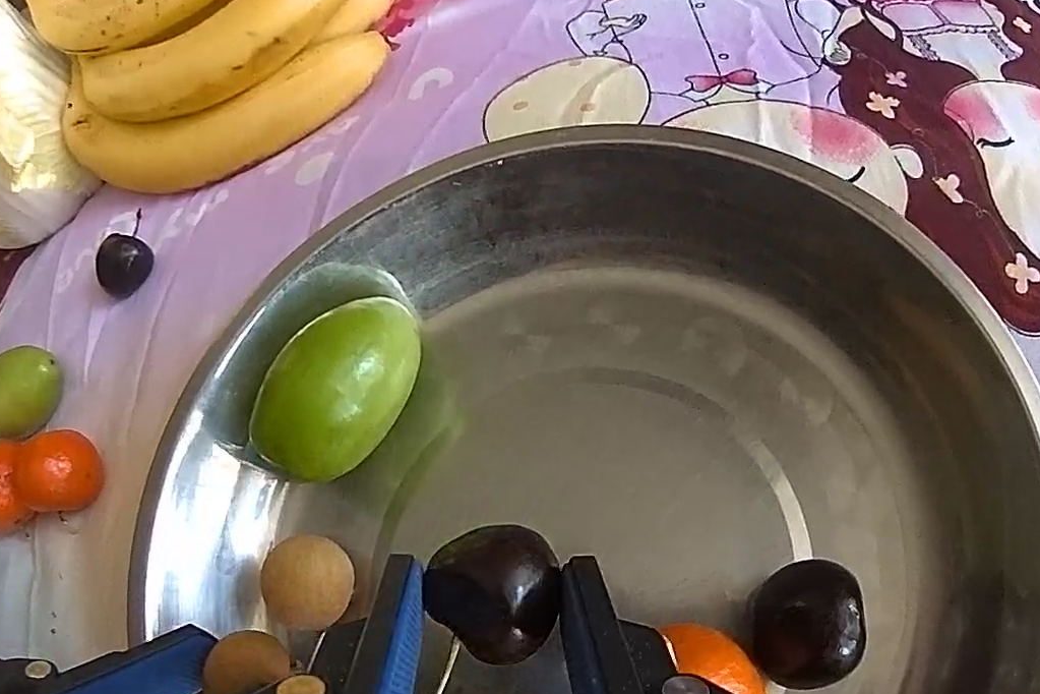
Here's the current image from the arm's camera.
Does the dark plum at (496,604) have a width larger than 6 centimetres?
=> No.
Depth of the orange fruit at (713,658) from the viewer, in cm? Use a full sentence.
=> The estimated depth of the orange fruit at (713,658) from the camera is 11.0 centimetres.
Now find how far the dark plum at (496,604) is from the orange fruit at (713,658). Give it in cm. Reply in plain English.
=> Straight-line distance, the orange fruit at (713,658) to the dark plum at (496,604): 4.4 centimetres.
